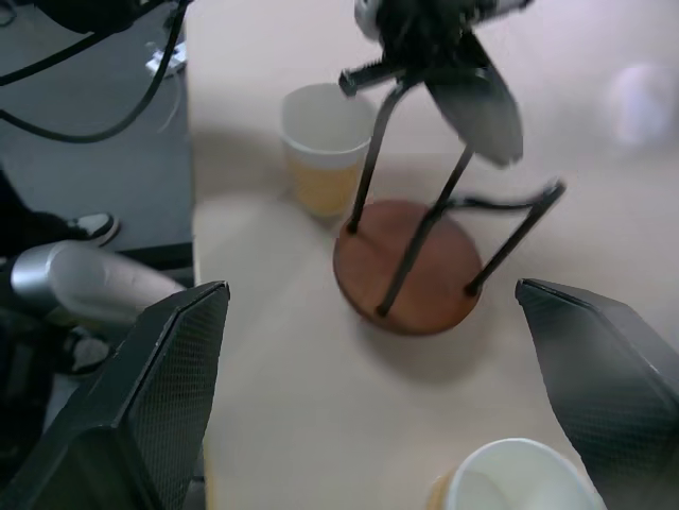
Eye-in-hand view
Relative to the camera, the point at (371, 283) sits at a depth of 11 inches.
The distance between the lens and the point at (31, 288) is 15 inches.
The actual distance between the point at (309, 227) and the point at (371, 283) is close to 4 inches.
